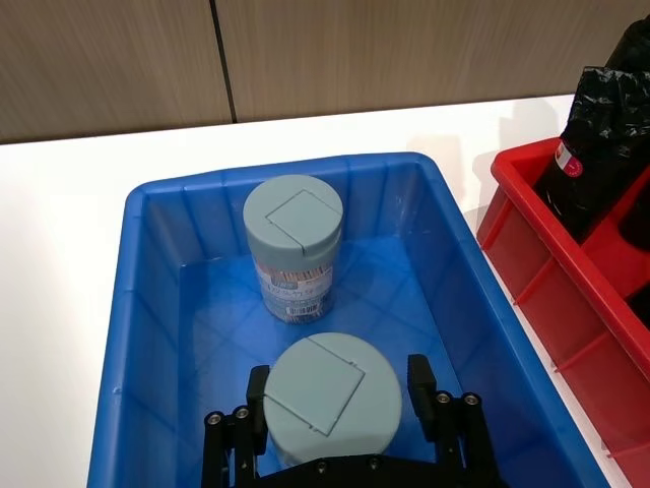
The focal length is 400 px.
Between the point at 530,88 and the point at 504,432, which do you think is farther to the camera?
the point at 530,88

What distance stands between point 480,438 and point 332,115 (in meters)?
0.322

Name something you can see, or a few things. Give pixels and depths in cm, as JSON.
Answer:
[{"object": "blue box", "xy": [153, 337], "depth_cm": 19.1}]

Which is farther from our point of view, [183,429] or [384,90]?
[384,90]

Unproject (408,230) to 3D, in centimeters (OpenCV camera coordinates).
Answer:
(5.6, -0.6, 27.5)

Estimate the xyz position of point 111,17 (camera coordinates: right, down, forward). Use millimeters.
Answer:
(-160, -165, 294)

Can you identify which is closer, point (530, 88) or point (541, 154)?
point (541, 154)

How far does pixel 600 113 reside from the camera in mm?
182

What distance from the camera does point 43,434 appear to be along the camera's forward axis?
0.206 metres

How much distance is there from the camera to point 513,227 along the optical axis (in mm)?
251

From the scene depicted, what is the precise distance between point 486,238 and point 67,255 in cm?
29.2

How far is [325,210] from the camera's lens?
0.192 metres

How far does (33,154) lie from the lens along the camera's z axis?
1.115 ft

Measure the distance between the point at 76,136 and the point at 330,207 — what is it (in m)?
0.293

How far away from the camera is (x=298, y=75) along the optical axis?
0.358 m

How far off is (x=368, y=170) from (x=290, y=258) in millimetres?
86

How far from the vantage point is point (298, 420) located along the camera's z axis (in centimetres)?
14.9

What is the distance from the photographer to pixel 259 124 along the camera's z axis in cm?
37.6
